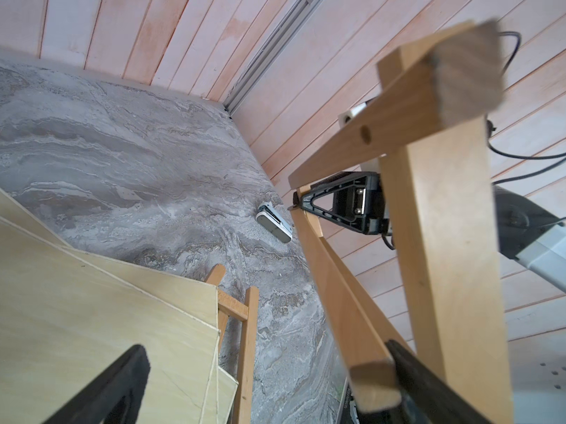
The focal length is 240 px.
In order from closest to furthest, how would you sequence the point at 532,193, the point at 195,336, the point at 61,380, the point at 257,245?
1. the point at 61,380
2. the point at 195,336
3. the point at 257,245
4. the point at 532,193

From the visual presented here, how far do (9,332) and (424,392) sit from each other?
24.8 centimetres

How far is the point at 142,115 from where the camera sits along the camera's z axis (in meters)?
0.425

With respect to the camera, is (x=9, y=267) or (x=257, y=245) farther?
(x=257, y=245)

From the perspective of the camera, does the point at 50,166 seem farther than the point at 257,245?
No

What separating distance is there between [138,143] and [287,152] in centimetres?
43.8

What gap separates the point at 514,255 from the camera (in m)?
0.297

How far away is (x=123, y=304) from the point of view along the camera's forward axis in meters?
0.210

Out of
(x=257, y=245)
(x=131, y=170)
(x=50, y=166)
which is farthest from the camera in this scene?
(x=257, y=245)

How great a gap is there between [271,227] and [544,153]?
0.589m

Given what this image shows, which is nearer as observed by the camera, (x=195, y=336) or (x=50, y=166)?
(x=195, y=336)

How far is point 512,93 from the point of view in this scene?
0.539m

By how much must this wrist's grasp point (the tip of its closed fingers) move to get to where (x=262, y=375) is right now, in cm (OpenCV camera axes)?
(-2.4, 17.6, 25.5)

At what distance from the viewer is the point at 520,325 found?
0.593m

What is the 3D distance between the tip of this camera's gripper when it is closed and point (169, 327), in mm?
180

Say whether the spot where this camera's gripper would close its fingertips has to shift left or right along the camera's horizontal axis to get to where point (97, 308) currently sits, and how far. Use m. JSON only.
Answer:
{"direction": "left", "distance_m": 0.155}

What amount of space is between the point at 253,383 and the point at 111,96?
1.610ft

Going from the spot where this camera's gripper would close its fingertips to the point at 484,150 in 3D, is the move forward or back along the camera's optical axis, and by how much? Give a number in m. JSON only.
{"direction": "back", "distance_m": 0.018}

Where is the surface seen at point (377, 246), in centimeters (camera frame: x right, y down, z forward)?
(26.1, 9.3, 69.1)

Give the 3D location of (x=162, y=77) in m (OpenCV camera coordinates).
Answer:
(-0.276, -0.286, 0.527)

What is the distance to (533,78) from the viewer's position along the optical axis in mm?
522

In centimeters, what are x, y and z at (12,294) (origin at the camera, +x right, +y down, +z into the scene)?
(-20.2, 5.8, 16.0)

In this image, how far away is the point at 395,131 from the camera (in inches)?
2.89

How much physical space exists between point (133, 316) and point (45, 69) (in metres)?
0.373

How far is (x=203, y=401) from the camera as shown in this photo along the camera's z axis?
0.714 ft

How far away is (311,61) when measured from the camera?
2.141ft

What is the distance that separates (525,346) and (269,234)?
653 millimetres
